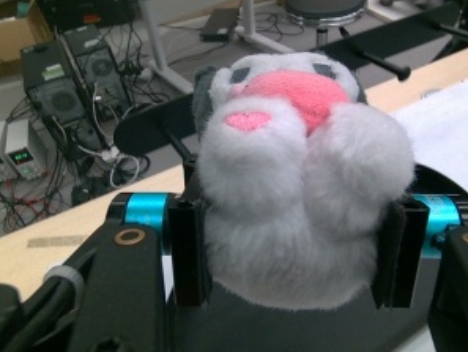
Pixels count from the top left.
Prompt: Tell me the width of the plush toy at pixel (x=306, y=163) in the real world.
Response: 4.3 centimetres

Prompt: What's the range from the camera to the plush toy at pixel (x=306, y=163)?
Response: 6.9 centimetres

